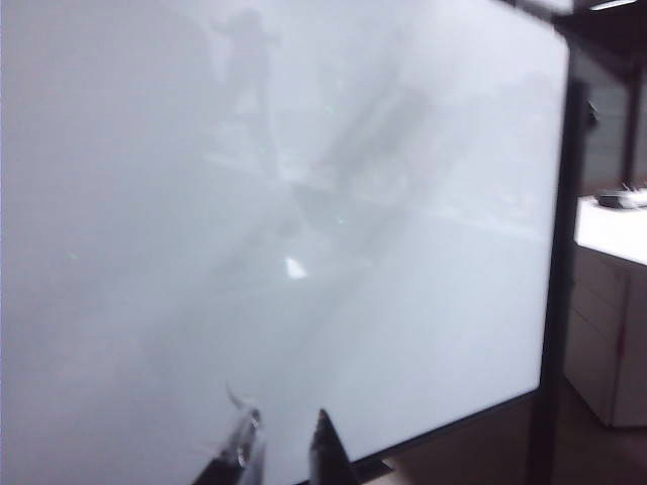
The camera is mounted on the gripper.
- Say whether the whiteboard seen at (286, 201) is less than 23 centimeters from the pincer tips.
1. No
2. Yes
- 1
